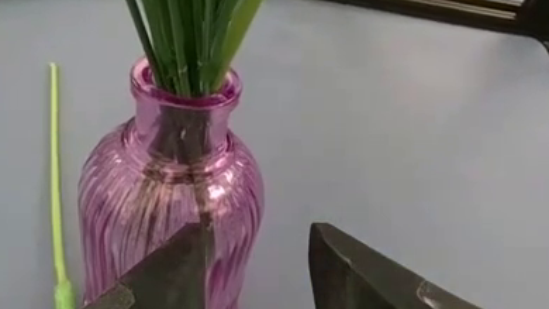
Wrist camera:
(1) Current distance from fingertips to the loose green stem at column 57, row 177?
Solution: 18.6 centimeters
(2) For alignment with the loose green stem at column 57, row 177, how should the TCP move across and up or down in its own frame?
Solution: left: 10.3 centimeters / down: 4.0 centimeters
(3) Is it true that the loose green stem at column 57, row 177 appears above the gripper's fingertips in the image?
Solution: yes
